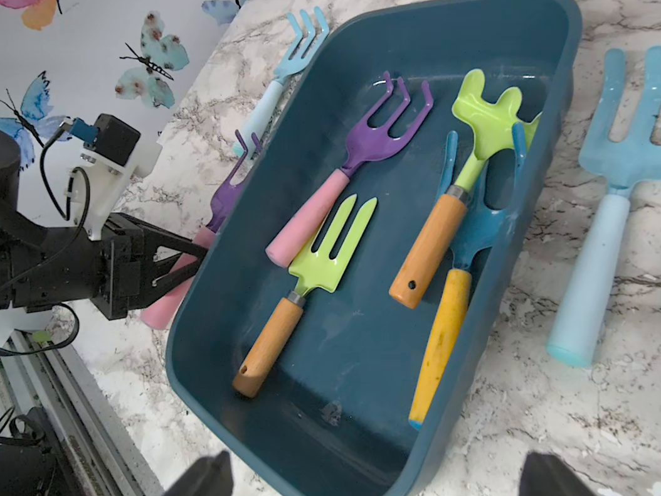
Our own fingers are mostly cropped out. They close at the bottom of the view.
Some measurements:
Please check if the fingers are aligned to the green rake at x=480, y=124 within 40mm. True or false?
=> false
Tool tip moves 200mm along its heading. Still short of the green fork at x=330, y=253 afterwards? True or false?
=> true
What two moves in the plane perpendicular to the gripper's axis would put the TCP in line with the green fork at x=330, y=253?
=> left 31mm and down 87mm
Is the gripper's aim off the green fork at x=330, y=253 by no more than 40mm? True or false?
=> false
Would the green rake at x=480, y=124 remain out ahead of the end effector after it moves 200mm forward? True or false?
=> true
